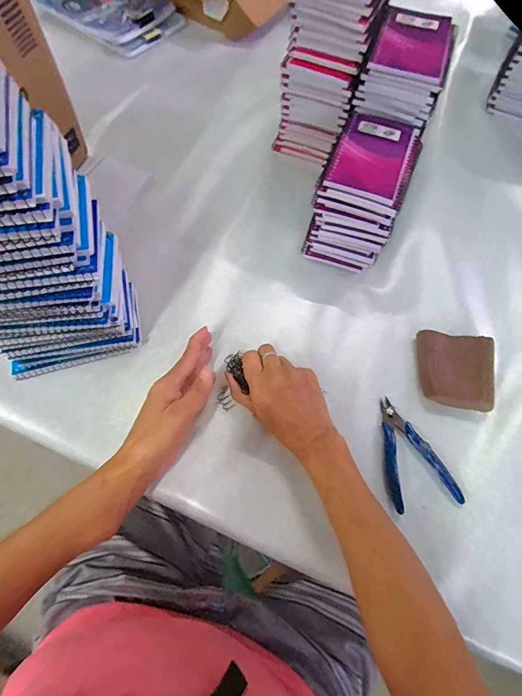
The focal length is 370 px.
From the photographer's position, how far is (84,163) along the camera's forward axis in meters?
0.57

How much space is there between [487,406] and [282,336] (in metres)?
0.24

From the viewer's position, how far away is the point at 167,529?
21.31 inches

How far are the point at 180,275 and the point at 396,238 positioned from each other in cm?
30.7

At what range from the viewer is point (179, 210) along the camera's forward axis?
528 millimetres

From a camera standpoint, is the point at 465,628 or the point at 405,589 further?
the point at 465,628

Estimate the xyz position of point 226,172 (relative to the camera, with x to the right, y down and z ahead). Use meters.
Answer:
(-0.052, -0.267, 0.566)

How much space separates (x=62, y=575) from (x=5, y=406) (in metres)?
0.25

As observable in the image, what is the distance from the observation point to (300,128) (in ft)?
1.81

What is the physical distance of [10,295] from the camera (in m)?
0.30

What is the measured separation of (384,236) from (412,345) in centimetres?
13.8

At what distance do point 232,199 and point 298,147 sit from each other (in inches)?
5.56

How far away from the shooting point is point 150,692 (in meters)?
0.32

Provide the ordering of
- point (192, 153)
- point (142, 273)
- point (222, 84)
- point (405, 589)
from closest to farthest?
1. point (405, 589)
2. point (142, 273)
3. point (192, 153)
4. point (222, 84)

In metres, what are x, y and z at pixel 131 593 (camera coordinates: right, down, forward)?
(-0.156, 0.297, 0.453)

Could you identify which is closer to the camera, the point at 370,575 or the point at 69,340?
the point at 370,575

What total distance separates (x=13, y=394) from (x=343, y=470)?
360 millimetres

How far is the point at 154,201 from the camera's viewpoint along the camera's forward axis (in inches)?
20.92

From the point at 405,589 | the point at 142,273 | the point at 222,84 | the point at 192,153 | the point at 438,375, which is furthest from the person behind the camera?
the point at 222,84

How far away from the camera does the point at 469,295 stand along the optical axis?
1.586 feet

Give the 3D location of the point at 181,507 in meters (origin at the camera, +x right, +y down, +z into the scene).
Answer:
(-0.080, 0.161, 0.377)

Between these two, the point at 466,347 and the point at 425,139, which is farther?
the point at 425,139

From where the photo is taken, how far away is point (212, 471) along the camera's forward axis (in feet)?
1.26
